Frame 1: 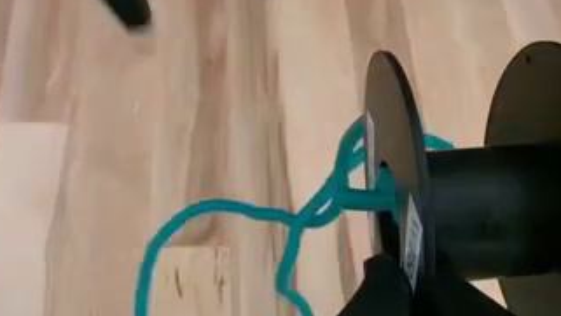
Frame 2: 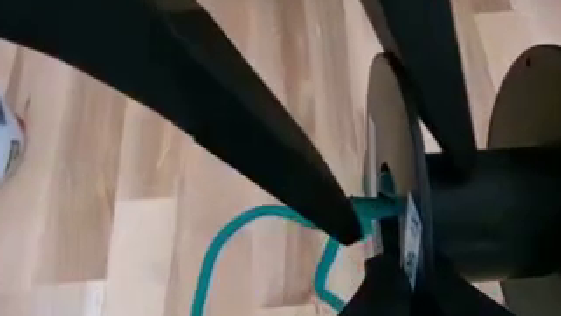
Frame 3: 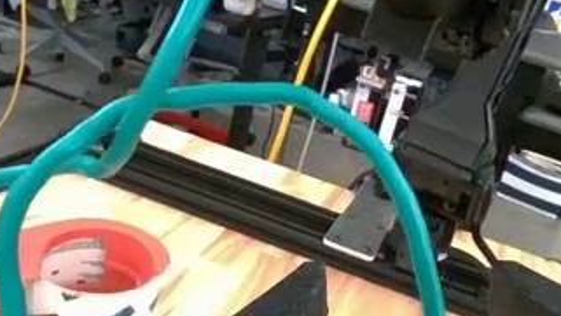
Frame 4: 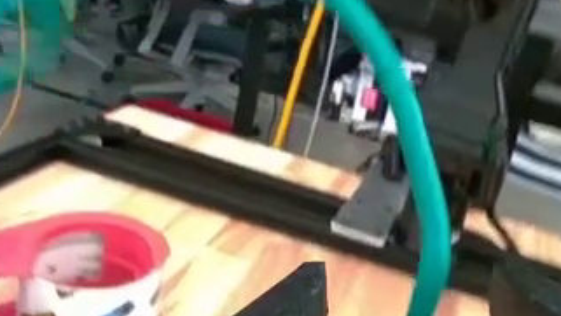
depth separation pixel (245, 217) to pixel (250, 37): 1.684 meters
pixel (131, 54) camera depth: 3.281 meters
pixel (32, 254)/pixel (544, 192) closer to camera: pixel (32, 254)
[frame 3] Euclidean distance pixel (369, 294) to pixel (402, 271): 0.039 meters
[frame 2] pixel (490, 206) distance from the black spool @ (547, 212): 0.011 meters
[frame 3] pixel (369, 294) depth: 0.493 meters
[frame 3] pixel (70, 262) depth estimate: 0.396 meters
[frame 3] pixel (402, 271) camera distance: 0.505 meters
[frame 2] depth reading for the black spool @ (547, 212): 0.104 meters
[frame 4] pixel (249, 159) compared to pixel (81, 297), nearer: pixel (81, 297)
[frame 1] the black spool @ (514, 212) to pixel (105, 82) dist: 0.305 meters
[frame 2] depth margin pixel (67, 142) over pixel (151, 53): 0.313 meters
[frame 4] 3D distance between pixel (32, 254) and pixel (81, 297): 0.042 meters
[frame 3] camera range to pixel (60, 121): 2.746 meters
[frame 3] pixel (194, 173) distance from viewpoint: 0.607 meters
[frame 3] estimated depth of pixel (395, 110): 3.223 meters
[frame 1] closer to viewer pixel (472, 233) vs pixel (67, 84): pixel (472, 233)
